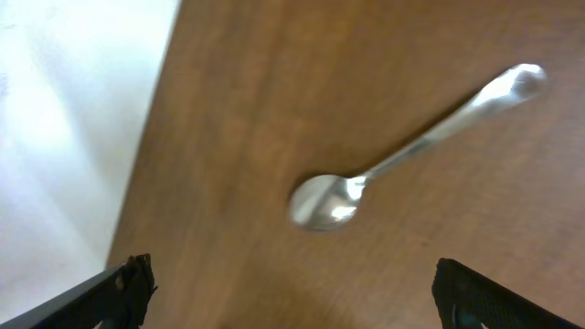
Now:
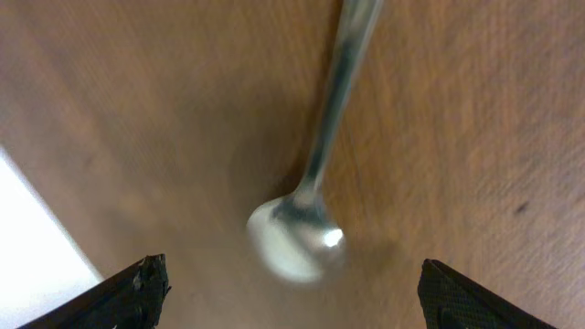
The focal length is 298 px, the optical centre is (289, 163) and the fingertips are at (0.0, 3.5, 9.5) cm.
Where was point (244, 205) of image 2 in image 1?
[310, 171]
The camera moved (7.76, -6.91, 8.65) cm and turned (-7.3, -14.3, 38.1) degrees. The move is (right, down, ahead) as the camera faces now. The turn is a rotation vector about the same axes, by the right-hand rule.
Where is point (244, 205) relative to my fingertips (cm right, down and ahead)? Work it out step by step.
Match in image 1: (310, 171)
Lens distortion: small
With the camera's turn undone = (310, 171) rotated by (7.3, 14.3, -38.1) degrees = (370, 95)
Shift in x = 370 − 244 = 126 px
Pixels from centre = 370 − 289 = 81 px
Depth = (focal length × move right − pixels from centre × move ahead) ÷ shift = (298 × 7.76 − 81 × 8.65) ÷ 126 = (2312.48 − 700.65) ÷ 126 = 1611.83 ÷ 126 = 12.8 cm
Right of the camera = (x − centre x) × depth ÷ focal length = (244 − 289) × 12.8 ÷ 298 = -1.9 cm
Down from the camera = (y − centre y) × depth ÷ focal length = (205 − 163) × 12.8 ÷ 298 = 1.8 cm
From the fingertips = (right, down, depth) − fingertips = (-1.9, 1.8, 12.8) − (0.0, 3.5, 9.5) = (-1.9, -1.7, 3.3) cm
Between the fingers? no
